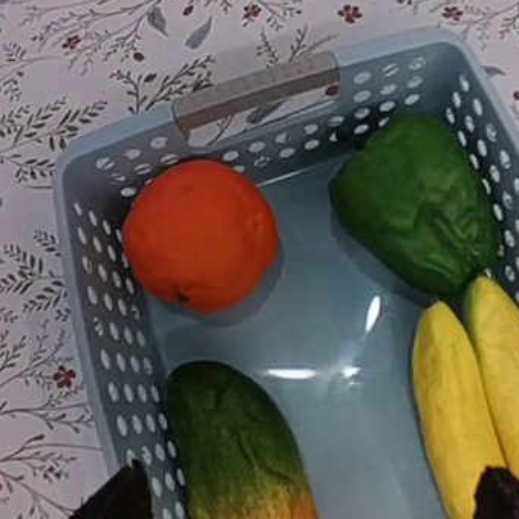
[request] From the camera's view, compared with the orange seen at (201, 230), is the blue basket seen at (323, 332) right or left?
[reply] Right.
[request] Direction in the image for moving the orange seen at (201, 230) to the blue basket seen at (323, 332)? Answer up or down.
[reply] Down.
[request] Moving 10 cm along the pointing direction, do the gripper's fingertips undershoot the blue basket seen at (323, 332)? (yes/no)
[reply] Yes.
